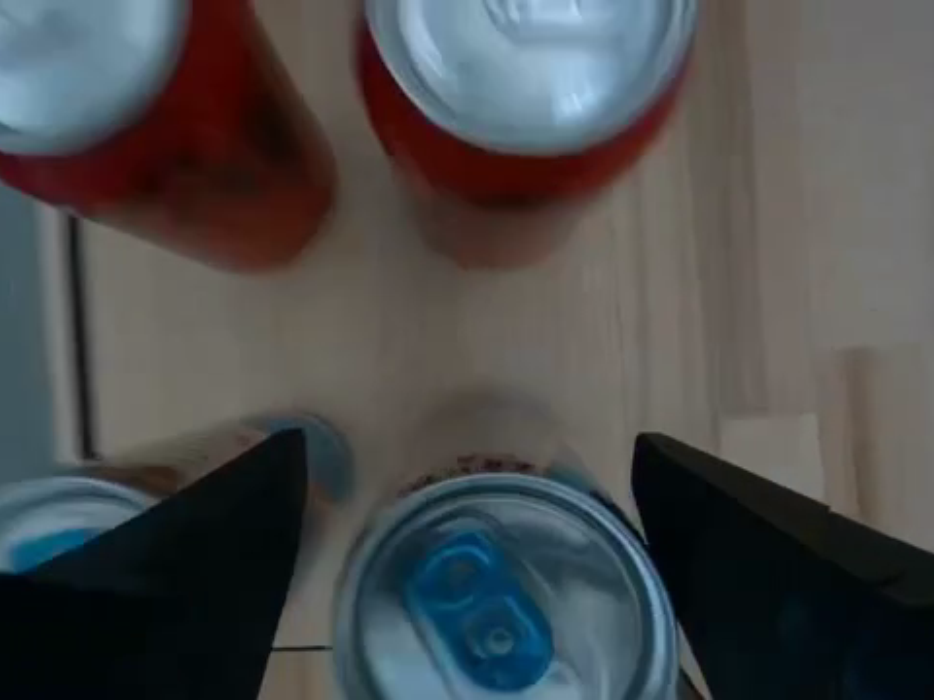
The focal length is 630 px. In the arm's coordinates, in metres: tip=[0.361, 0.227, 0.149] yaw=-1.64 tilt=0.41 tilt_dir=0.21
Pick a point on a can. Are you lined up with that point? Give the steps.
Can: at (518, 90)
Going straight down, the gripper lands at: (488, 466)
Error right in the image ≈ 0.006 m
Error up in the image ≈ 0.062 m
Image right, in the arm's axes = (cos(yaw), sin(yaw)) = (cos(-1.64), sin(-1.64)) = (-0.069, -0.998)
Image up, in the arm's axes = (-sin(yaw), cos(yaw)) = (0.998, -0.069)
Move = error right * image right + error up * image up = 0.006 * (-0.069, -0.998) + 0.062 * (0.998, -0.069) = (0.061, -0.010) m
Target = tip + move = (0.361, 0.227) + (0.061, -0.010) = (0.422, 0.217) m
Length of the move = sqrt(0.061^2 + (-0.010)^2) = 0.062 m
Lined up (within 0.02 m)? 0.062 >= 0.02, so no
